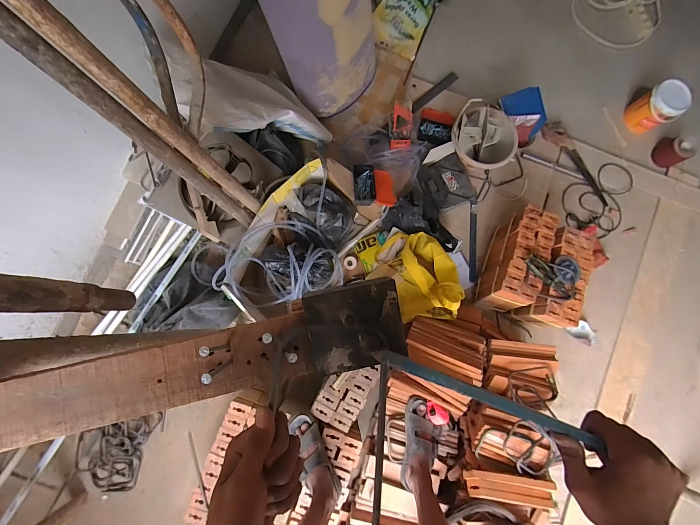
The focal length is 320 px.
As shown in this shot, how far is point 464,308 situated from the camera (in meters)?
1.24

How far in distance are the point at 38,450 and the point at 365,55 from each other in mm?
1838

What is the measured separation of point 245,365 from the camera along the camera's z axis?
30.1cm

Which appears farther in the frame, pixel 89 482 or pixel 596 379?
pixel 596 379

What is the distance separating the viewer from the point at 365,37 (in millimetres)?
1173

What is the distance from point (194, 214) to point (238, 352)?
0.93 meters

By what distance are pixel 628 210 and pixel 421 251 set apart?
3.144 ft

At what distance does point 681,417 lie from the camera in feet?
4.10

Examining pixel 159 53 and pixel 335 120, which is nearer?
pixel 159 53

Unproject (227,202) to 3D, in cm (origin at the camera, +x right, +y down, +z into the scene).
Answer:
(-36.9, -18.1, 95.5)

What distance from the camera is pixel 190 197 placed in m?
1.07

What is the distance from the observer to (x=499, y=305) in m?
1.15

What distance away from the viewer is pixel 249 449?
26.8 cm

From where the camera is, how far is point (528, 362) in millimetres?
1013

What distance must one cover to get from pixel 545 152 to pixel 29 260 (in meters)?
1.90

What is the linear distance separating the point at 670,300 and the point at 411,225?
1.13 meters

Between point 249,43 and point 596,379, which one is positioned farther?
point 249,43

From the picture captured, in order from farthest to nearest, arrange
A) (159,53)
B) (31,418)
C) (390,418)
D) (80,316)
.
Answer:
1. (80,316)
2. (390,418)
3. (159,53)
4. (31,418)

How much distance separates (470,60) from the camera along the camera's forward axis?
1.50m

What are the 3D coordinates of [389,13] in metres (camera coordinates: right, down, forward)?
(0.173, -1.096, 1.393)

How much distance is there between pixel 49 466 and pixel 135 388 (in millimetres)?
1253

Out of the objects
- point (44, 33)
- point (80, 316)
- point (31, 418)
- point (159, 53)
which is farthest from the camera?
point (80, 316)

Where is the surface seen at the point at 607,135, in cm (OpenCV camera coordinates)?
(119.3, -59.1, 146.9)
